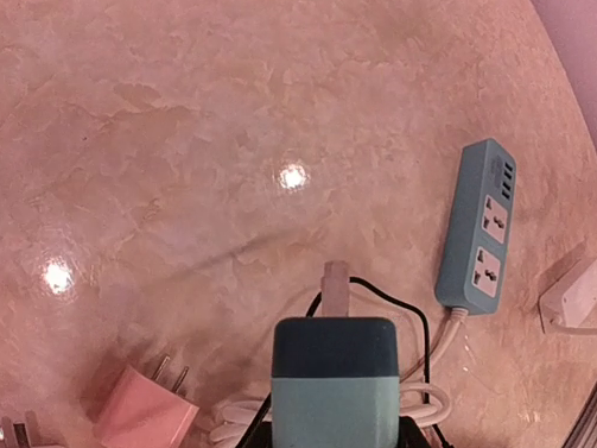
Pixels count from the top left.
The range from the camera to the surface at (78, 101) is 8.5 inches.
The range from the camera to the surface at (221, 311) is 9.4 inches.
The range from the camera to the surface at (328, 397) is 3.0 inches.
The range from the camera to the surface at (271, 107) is 10.9 inches.
